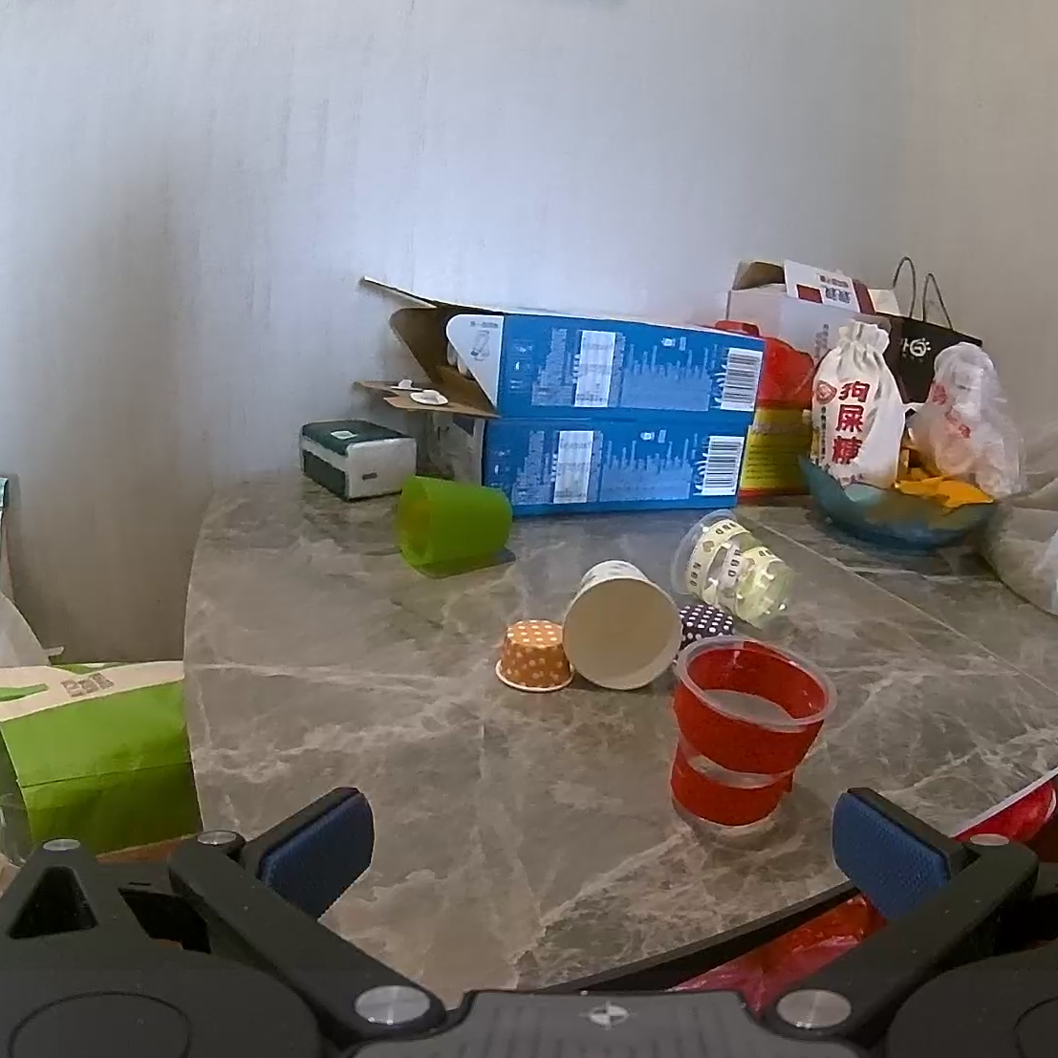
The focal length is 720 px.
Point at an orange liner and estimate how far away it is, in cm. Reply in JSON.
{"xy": [537, 657], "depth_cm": 42.9}
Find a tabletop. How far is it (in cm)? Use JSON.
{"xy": [373, 719], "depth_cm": 39.1}
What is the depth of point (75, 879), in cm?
7.2
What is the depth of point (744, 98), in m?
0.863
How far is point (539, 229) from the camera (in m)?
0.842
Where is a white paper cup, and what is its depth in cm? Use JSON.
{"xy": [616, 623], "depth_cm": 43.0}
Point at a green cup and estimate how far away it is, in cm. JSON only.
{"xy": [454, 528], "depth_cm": 57.7}
